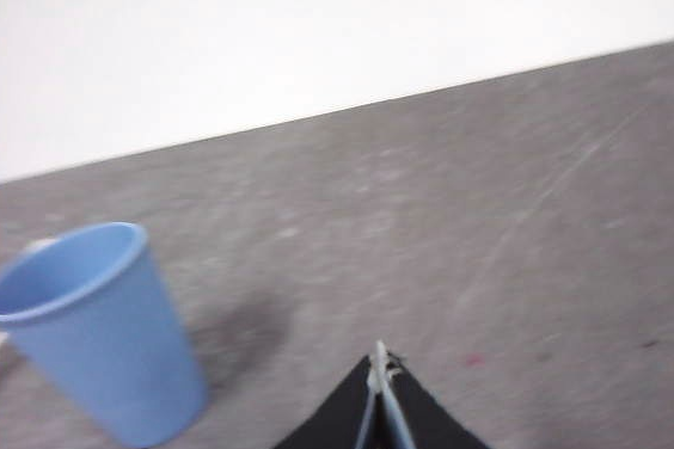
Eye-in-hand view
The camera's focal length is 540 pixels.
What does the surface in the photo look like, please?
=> It is a mottled grey surface with a few light scuffs and small specks.
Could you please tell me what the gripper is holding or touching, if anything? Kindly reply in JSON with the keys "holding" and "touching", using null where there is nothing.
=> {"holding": null, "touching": null}
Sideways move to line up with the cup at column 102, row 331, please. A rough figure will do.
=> left: 13 cm
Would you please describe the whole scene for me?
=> A blue, open-topped cup-shaped container stands at the left, with a pale object partly hidden behind it. The tips of a dark gripper come in from the bottom edge, and the rest of the view is mostly a mottled grey surface with a plain white area beyond it. The picture is somewhat blurry.
